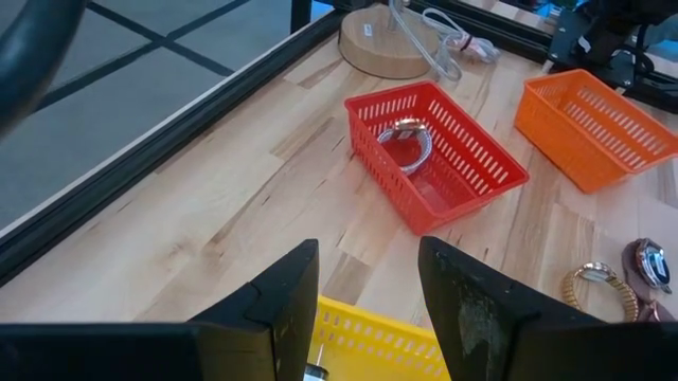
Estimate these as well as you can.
Q1. which direction does the yellow bin at x=377, y=348 need to be dragged to reach the gold watch, right or left?
A1. right

Q2. In the displayed image, does the gold watch lie down or up relative to the yellow bin at x=377, y=348?
A2. up

Q3. Would advancing the gripper 5 inches along its pointing direction leave the fingertips short of the point level with the gold watch? True or false?
A3. true

